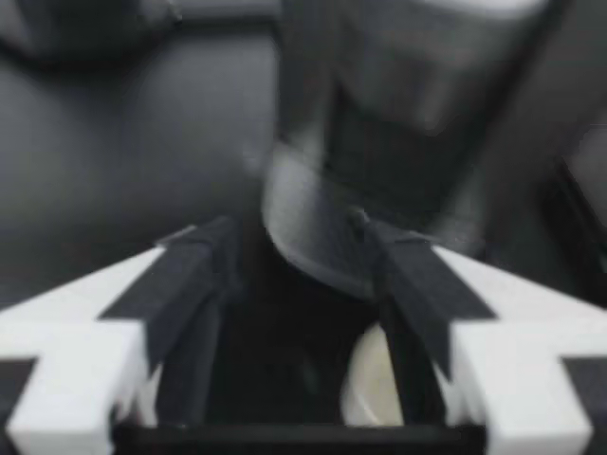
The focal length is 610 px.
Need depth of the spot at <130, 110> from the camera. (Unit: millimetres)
approx. 568 millimetres
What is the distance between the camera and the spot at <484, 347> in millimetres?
approx. 65 millimetres
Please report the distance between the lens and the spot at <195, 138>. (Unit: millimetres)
approx. 557 millimetres
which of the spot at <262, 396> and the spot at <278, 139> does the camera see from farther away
the spot at <278, 139>
